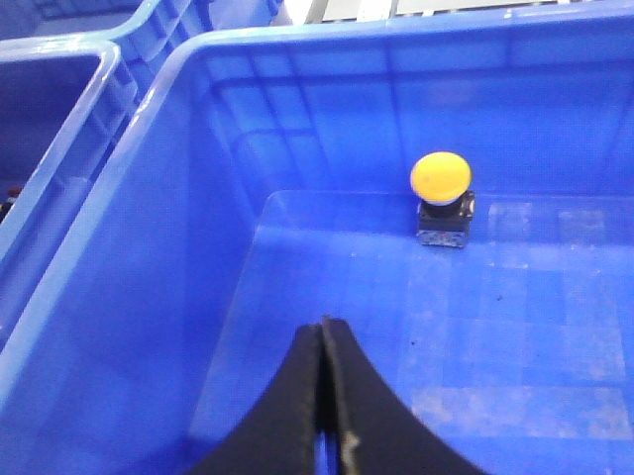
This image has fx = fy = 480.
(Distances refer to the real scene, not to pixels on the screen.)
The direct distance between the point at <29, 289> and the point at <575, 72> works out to 31.4 cm.
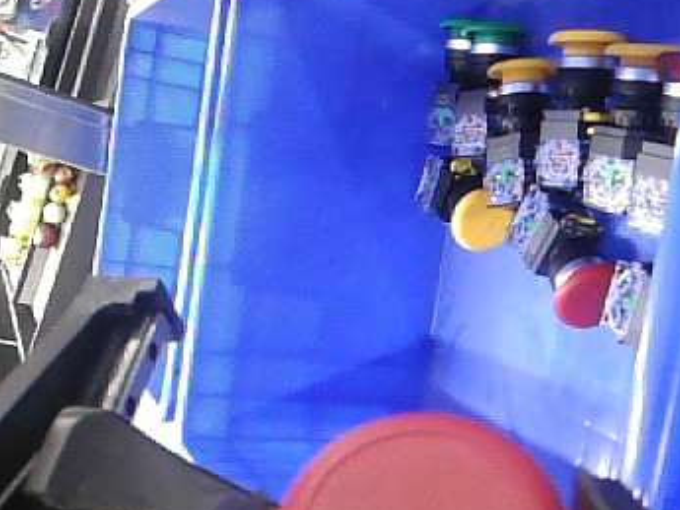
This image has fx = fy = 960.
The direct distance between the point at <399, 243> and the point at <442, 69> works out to 11.1 cm.
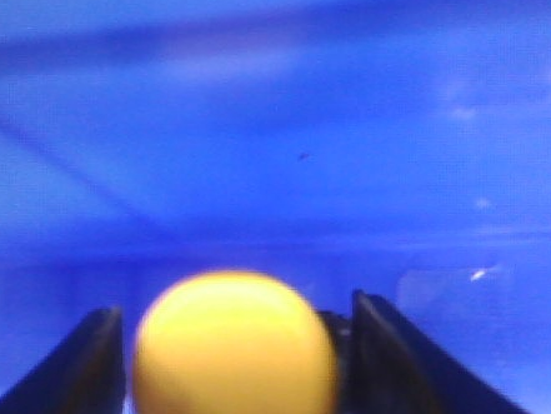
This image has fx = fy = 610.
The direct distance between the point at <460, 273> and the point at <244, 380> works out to 8.4 cm.
